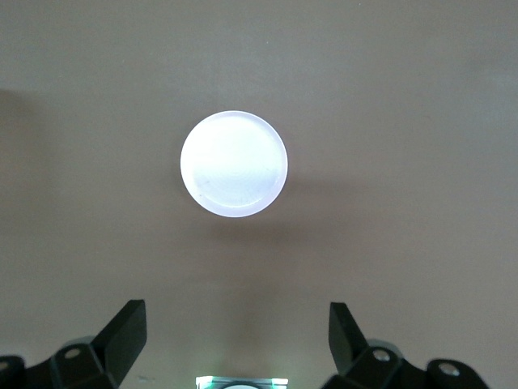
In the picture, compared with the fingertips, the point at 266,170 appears higher.
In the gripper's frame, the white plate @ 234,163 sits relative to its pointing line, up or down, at 71mm up.
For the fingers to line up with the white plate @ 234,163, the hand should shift 32mm to the left.
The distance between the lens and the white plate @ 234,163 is 549mm.
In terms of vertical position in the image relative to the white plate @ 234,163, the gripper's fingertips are further down.
